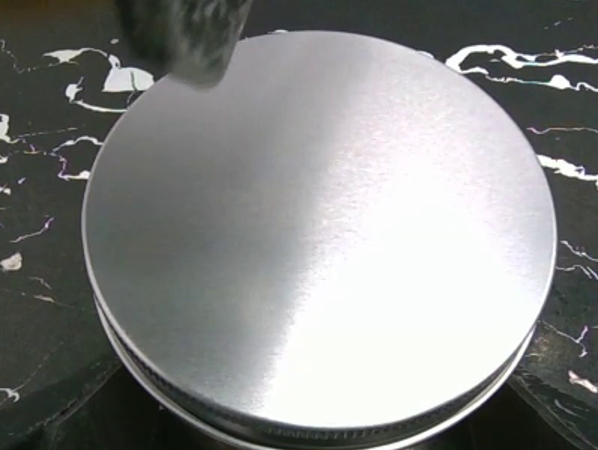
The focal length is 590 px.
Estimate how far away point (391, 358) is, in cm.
8.8
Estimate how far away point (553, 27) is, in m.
0.225
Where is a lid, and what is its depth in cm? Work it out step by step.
Position in the image: (317, 232)
Edge pixels: (158, 83), (480, 405)
Size in pixels = √((480 - 158)² + (405 - 83)²) = 455 px
True size ≈ 8.2 cm
Depth = focal length × true size / size in pixels = 590 × 8.2 / 455 = 10.6 cm
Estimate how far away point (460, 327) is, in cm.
9.0
